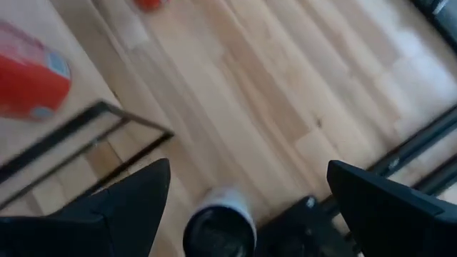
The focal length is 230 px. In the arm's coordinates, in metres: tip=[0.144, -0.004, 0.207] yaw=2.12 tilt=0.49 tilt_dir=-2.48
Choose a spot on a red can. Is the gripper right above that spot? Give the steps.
Red can: pixel (33, 66)
Spot straight below the gripper: (249, 161)
Error right in the image: about -0.146 m
Error up in the image: about 0.065 m
Image right, in the arm's axes = (cos(yaw), sin(yaw)) = (cos(2.12), sin(2.12)) = (-0.522, 0.853)
Image up, in the arm's axes = (-sin(yaw), cos(yaw)) = (-0.853, -0.522)
Move = error right * image right + error up * image up = -0.146 * (-0.522, 0.853) + 0.065 * (-0.853, -0.522) = (0.021, -0.158) m
New position = tip + move = (0.144, -0.004) + (0.021, -0.158) = (0.165, -0.162) m
Distance to move = sqrt(0.021^2 + (-0.158)^2) = 0.159 m
Lined up (within 0.02 m)? 0.159 >= 0.02, so no
